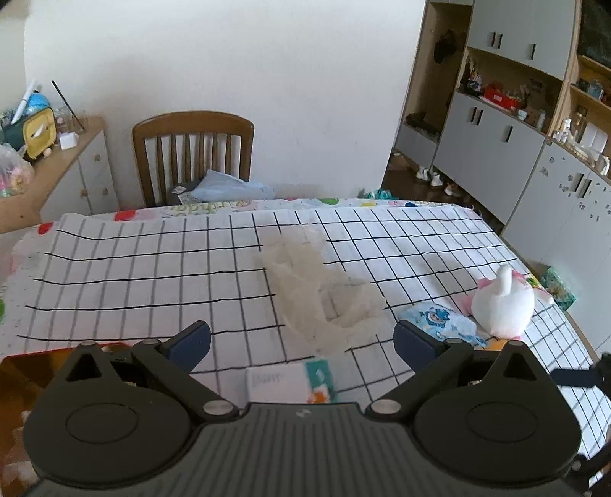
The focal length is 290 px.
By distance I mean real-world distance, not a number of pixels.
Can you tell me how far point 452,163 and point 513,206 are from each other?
29.00 inches

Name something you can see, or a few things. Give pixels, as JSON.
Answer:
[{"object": "crumpled tissue", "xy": [321, 291]}]

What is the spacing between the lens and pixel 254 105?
0.979 meters

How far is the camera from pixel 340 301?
14.45 inches

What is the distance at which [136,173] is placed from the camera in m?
0.981

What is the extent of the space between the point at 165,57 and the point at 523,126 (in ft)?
7.289

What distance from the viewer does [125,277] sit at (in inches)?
13.37

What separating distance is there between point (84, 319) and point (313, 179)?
3.754ft

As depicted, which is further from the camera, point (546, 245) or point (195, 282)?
point (546, 245)

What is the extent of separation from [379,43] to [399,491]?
130.5 centimetres

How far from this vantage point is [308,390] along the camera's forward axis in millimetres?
250

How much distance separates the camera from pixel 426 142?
2.483 meters

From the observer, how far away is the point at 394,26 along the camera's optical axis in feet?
2.845

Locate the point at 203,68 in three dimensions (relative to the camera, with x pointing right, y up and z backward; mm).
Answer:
(-352, 660, -815)

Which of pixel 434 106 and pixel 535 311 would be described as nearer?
pixel 535 311

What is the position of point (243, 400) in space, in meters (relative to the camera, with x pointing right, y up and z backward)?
(-0.059, -0.144, -0.253)

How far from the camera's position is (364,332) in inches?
13.18

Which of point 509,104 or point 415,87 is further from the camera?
point 415,87
